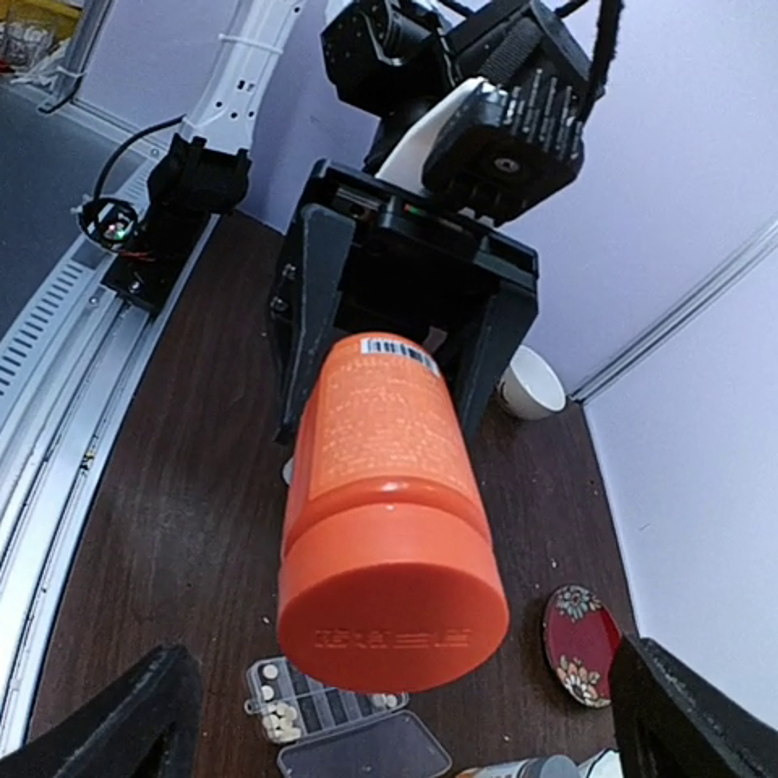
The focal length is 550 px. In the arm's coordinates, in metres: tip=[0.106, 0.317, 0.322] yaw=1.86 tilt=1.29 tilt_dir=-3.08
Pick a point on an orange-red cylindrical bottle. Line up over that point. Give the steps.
Orange-red cylindrical bottle: pixel (391, 603)
Spot straight below the gripper: (113, 751)
Error right in the image: about 0.000 m
Error up in the image: about 0.017 m
Image right, in the arm's axes = (cos(yaw), sin(yaw)) = (cos(1.86), sin(1.86)) = (-0.285, 0.958)
Image up, in the arm's axes = (-sin(yaw), cos(yaw)) = (-0.958, -0.285)
Move = error right * image right + error up * image up = 0.000 * (-0.285, 0.958) + 0.017 * (-0.958, -0.285) = (-0.016, -0.005) m
Goal = tip + move = (0.106, 0.317) + (-0.016, -0.005) = (0.090, 0.312) m
Length of the move = sqrt((-0.016)^2 + (-0.005)^2) = 0.017 m
Lined up before moving (within 0.02 m)? 0.017 < 0.02, so yes
